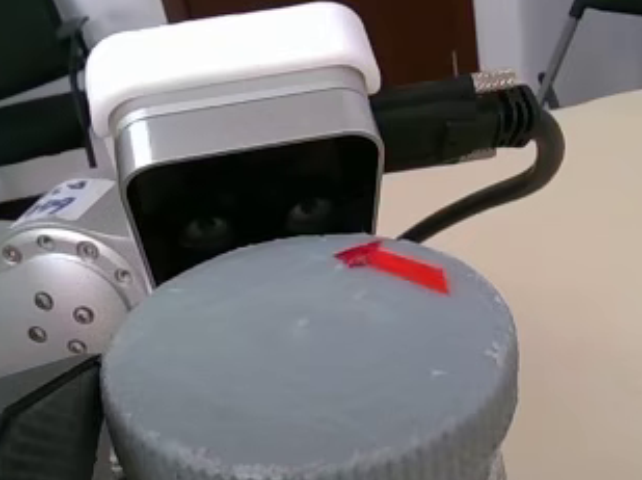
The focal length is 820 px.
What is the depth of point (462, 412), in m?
0.072
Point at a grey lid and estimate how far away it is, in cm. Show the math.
Location: (298, 395)
Edges: (105, 396), (516, 378)
Apparent size = sqrt((516 - 105)^2 + (396 - 378)^2) = 411 px
Physical size: about 4.1 cm
Depth = focal length * physical size / apparent size = 820 * 4.1 / 411 = 8.2 cm
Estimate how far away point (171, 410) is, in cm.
7.9
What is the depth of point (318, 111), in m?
0.123
